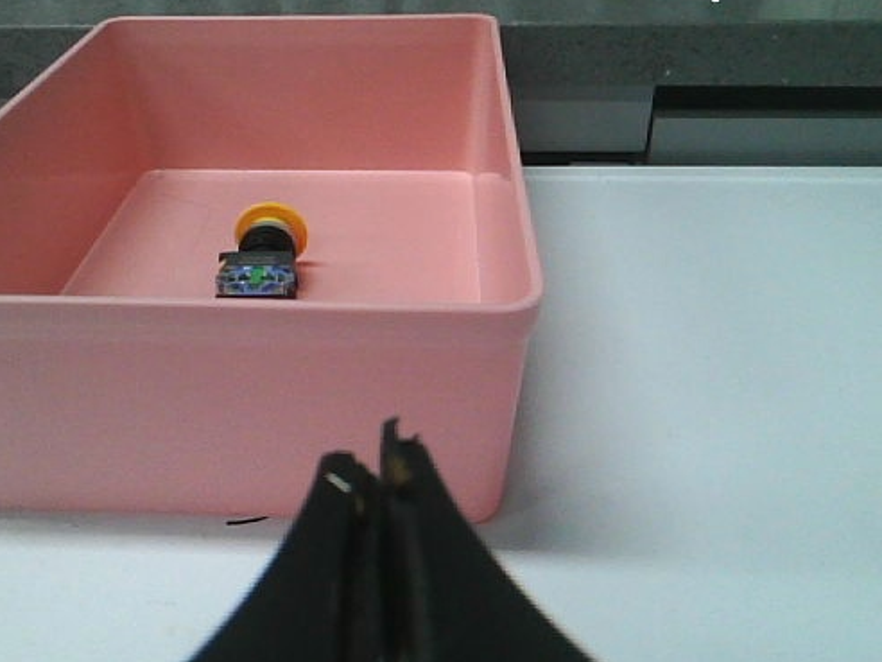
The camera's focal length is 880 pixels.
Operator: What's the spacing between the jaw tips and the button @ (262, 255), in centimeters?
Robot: 31.8
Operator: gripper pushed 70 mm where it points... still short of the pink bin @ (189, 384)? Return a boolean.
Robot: True
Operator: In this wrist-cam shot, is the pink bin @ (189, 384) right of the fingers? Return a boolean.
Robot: False
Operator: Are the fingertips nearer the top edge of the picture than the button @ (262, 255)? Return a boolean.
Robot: False
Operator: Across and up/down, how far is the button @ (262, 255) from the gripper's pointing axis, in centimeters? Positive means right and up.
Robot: -5.2, -7.0
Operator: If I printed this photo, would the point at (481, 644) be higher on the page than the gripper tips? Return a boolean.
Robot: False
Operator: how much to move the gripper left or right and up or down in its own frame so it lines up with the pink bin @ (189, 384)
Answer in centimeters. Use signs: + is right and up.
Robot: -6.0, -6.4
